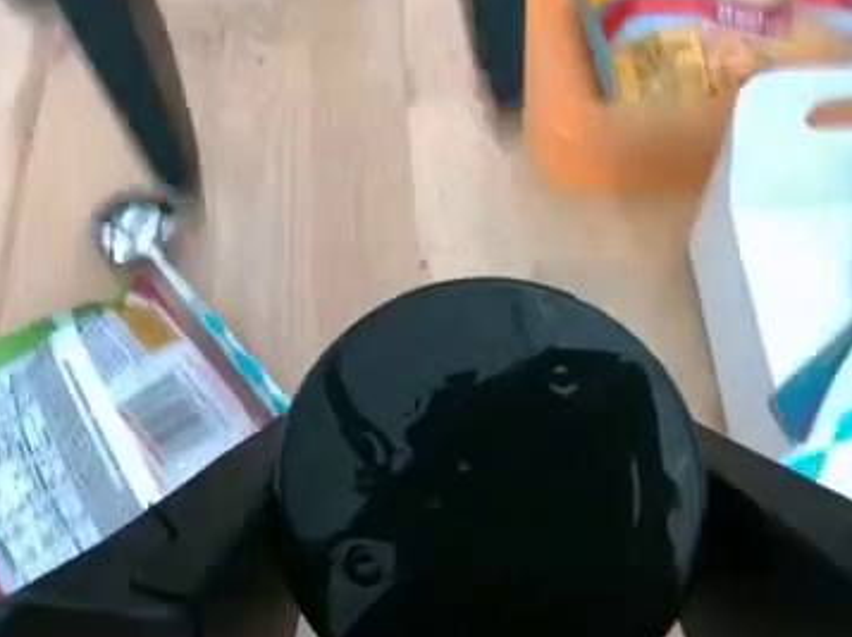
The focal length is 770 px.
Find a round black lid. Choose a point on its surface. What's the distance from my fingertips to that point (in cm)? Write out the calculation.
Where the fingertips would meet: pixel (475, 443), depth ≈ 10.9 cm
Round black lid: pixel (488, 485), depth ≈ 7.7 cm
Forward = object depth − fingertip depth = 7.7 − 10.9 = -3.2 cm
Right of the fingertips ≈ -0.2 cm
Down from the fingertips ≈ -0.1 cm
Distance = √(forward² + right² + down²) = √((-3.2)² + (-0.2)² + (-0.1)²) = 3.2 cm
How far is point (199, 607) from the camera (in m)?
0.06
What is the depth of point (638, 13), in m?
0.36
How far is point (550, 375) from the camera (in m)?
0.08
